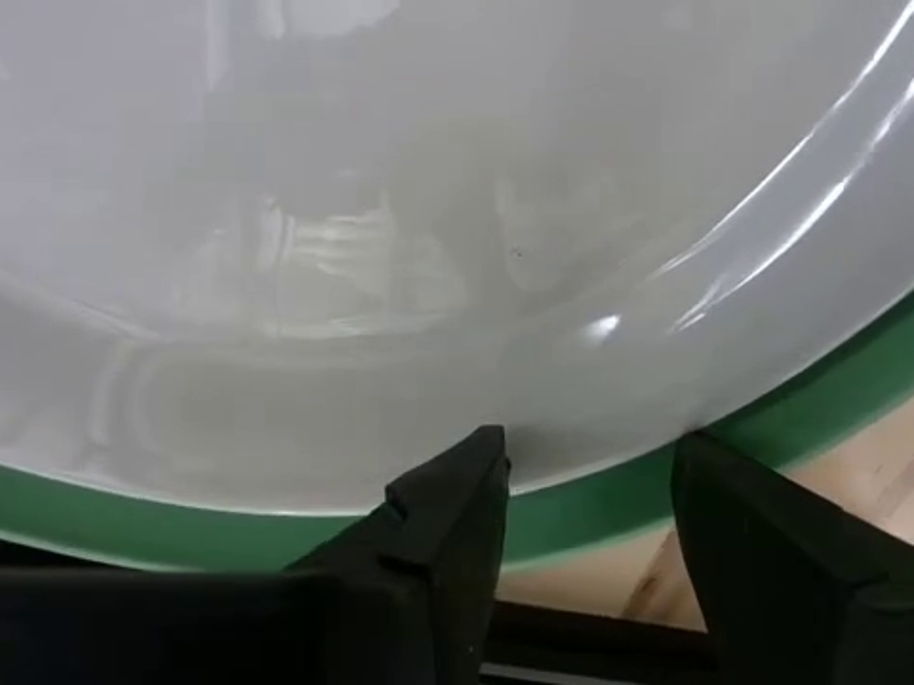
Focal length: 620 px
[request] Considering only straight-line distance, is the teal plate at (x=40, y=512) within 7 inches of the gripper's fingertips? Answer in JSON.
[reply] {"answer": true}
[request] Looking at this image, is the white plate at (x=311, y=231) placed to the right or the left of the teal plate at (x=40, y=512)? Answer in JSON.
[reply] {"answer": "right"}
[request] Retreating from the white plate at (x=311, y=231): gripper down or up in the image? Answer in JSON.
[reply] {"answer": "down"}
